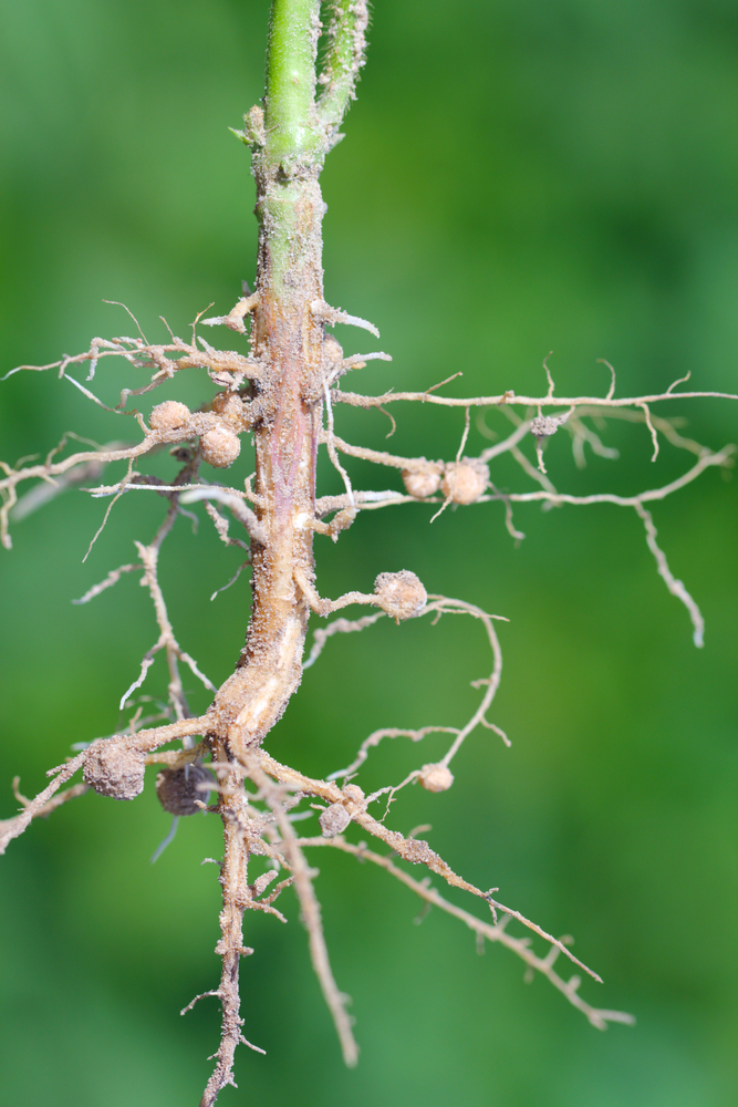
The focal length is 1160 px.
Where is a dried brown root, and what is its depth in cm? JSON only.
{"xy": [485, 930], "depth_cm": 12.3}
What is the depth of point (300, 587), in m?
0.134
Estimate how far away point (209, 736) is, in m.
0.134
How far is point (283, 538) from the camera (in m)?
0.134
